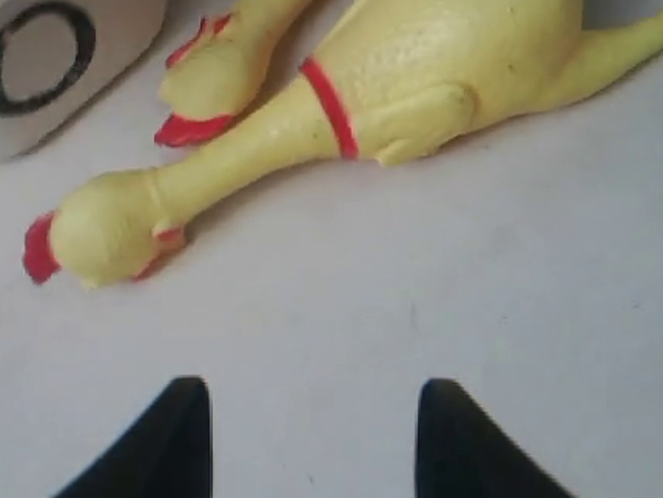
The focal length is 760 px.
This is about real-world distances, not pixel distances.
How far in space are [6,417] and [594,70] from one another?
1.052 feet

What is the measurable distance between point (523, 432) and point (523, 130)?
14.0 centimetres

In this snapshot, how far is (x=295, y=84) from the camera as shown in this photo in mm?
339

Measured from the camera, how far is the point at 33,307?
386 mm

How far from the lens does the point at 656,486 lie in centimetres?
30.1

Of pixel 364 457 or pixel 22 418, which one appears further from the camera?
pixel 22 418

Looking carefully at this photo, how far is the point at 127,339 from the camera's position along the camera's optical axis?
0.369 m

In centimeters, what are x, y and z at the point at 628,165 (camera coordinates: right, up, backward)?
(13.3, 3.8, -34.7)

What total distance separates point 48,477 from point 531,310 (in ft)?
0.765

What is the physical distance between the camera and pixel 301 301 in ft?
1.171

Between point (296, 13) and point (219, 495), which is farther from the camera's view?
point (296, 13)

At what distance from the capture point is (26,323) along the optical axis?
38.4cm

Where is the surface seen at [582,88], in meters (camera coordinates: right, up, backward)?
(0.113, 0.073, -0.347)

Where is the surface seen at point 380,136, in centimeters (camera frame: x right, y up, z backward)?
(2.1, 5.0, -33.3)

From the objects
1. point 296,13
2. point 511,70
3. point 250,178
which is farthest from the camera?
point 296,13

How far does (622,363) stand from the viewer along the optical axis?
319mm

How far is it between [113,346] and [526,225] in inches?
8.05

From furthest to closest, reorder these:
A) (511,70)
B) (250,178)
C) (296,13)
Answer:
(296,13) > (250,178) > (511,70)

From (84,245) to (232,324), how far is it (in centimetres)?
7.7

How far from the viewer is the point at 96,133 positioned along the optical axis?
41.5cm

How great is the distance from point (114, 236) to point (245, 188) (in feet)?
0.247

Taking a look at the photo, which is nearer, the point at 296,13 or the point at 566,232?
the point at 566,232

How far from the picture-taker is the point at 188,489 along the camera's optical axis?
102 millimetres
